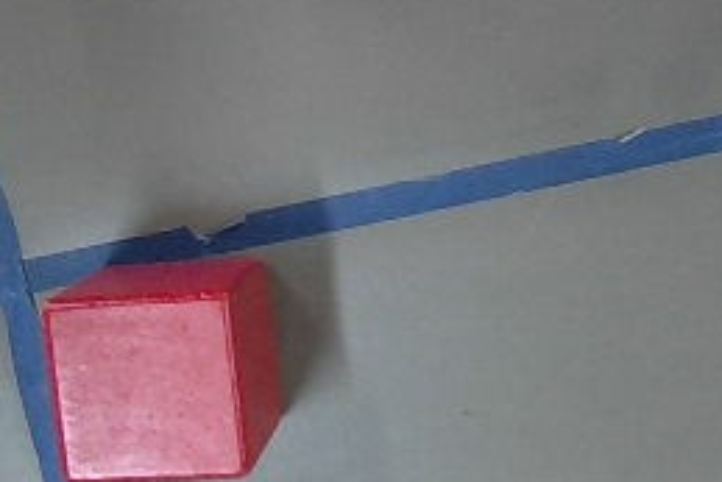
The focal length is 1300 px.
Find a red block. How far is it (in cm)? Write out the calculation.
Pixel: (165, 360)
Edges: (54, 382), (276, 364)
Span in pixels = √((276 − 54)² + (382 − 364)²) = 223 px
Real span ≈ 5.9 cm
Depth = focal length × real span / span in pixels = 1300 × 5.9 / 223 = 34.4 cm
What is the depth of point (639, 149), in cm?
35.5
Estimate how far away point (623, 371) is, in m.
0.366
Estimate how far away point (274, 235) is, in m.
0.366
